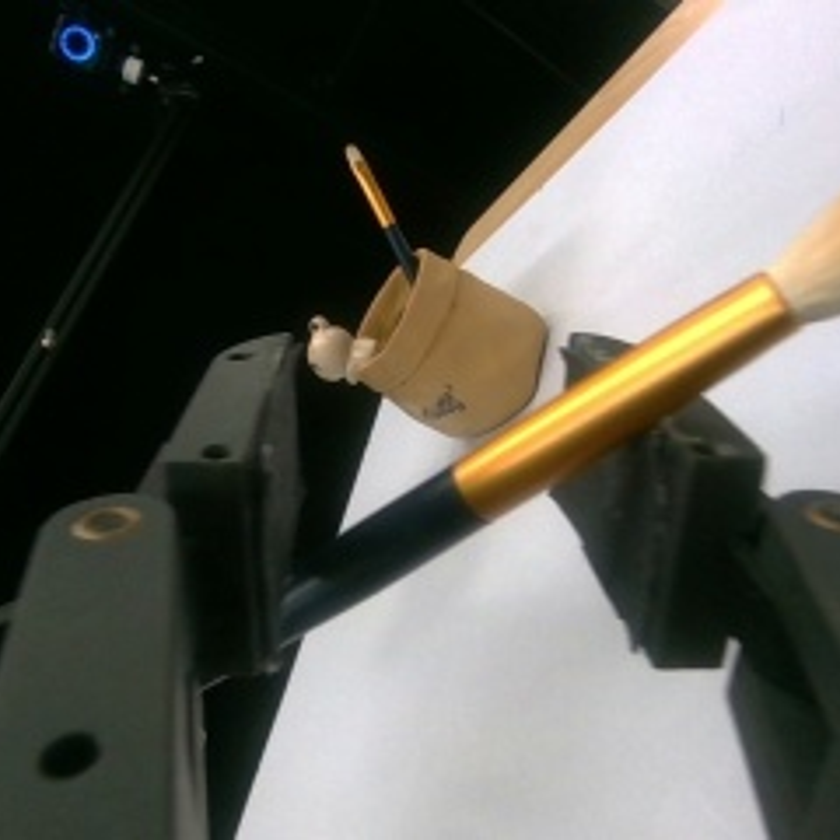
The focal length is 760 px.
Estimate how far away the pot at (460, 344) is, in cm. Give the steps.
Physical size ≈ 7.3 cm
Opposite edges: (414, 414), (489, 288)
Apparent size = sqrt((489 - 414)^2 + (414 - 288)^2) = 147 px
Distance from the camera = focal length * physical size / apparent size = 760 * 7.3 / 147 = 37.7 cm
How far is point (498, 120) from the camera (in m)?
1.368
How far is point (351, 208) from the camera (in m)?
1.346
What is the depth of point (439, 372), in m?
0.361
